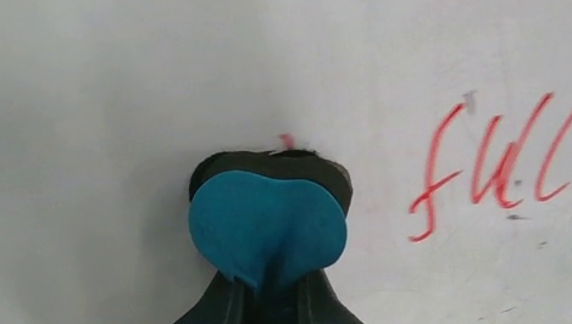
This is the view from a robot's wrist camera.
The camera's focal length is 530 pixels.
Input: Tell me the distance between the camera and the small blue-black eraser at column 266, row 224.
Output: Somewhere near 110 mm.
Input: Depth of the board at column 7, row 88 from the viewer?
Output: Close to 121 mm.
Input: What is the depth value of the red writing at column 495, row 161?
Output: Roughly 154 mm from the viewpoint.
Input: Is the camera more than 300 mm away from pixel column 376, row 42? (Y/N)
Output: N
